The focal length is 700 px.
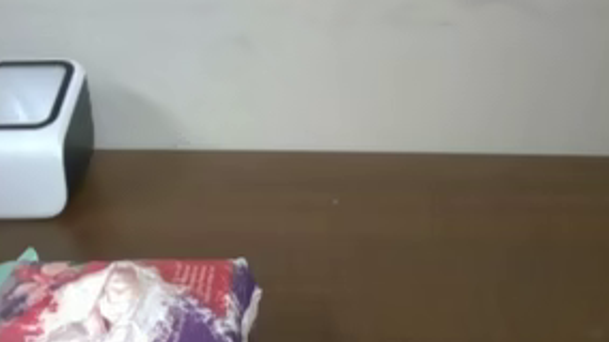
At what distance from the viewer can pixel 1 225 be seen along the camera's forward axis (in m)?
0.514

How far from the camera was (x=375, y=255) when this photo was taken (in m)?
0.472

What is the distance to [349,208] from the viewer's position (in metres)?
0.536

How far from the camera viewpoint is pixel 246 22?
599mm

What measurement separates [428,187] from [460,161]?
62 millimetres

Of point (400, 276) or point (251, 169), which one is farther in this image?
point (251, 169)

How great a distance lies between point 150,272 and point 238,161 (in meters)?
0.292

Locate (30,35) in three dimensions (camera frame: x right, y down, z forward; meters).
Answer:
(-0.237, -0.116, 0.613)

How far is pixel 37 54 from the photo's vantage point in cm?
61.9

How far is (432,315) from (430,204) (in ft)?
0.486

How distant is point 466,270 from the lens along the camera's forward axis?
0.454 meters

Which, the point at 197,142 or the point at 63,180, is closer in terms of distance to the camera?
the point at 63,180

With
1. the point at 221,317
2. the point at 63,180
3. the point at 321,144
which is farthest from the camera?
the point at 321,144

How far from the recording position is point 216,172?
601mm

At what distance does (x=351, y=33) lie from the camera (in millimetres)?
598

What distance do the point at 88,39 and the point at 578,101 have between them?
1.409 ft

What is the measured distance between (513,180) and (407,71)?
13.0 centimetres

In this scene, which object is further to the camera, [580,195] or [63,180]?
[580,195]

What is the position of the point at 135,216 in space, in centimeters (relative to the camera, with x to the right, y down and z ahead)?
(-12.9, 3.6, 52.7)

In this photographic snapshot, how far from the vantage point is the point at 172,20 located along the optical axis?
60.1 cm

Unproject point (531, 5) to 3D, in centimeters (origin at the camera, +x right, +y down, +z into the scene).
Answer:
(18.6, -13.5, 58.3)

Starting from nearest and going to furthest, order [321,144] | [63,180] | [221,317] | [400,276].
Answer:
[221,317]
[400,276]
[63,180]
[321,144]

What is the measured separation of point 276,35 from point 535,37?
217mm
